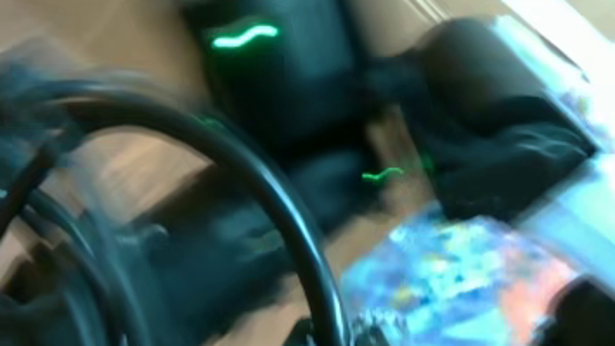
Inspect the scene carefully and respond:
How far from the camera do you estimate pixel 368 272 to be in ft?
3.550

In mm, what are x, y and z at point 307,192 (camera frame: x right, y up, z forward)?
(0, -7, 215)

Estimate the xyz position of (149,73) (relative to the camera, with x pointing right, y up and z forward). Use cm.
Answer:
(-25.9, 16.6, 94.6)

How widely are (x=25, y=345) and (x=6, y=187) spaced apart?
4.7 cm

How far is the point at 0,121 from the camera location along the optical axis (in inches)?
6.73

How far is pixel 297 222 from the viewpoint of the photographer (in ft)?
0.304

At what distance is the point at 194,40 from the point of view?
0.591ft

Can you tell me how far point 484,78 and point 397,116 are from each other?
0.036 m

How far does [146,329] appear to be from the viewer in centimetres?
17.1

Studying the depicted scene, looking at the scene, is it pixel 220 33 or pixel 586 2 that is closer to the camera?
pixel 220 33

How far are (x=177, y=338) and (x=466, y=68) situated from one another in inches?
5.67

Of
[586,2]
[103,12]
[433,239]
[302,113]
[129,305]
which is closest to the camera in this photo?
[129,305]

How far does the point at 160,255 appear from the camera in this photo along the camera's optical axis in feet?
0.655

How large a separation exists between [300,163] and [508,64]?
0.091m

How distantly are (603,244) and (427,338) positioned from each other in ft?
3.105

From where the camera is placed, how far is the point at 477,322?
1.103 meters

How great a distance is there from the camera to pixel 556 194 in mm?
224

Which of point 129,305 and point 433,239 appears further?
point 433,239

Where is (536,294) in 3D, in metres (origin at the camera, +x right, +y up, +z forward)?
(0.438, -0.233, 1.055)

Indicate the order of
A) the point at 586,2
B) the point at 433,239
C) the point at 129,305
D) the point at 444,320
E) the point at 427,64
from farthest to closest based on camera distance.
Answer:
1. the point at 444,320
2. the point at 433,239
3. the point at 586,2
4. the point at 427,64
5. the point at 129,305

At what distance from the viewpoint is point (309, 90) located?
0.196 m

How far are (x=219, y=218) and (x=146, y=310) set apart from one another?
45mm
